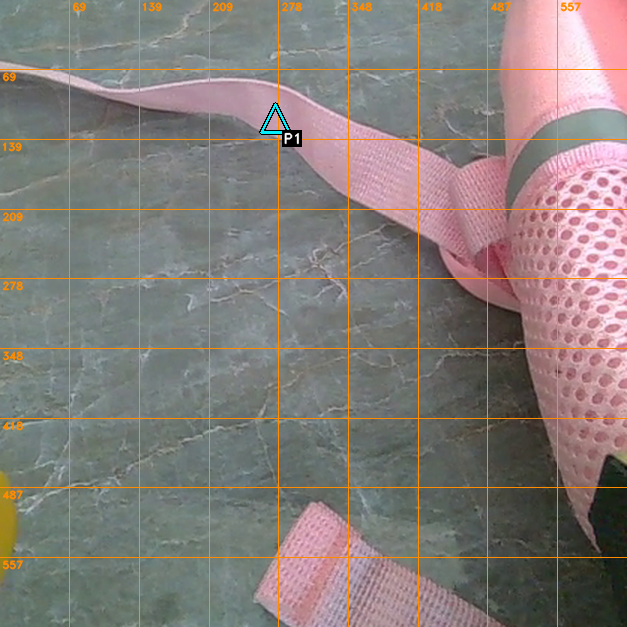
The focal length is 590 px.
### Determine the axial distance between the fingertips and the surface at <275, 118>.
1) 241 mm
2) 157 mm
2

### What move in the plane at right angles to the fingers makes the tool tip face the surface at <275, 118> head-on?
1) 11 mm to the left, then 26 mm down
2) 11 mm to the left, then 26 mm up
2

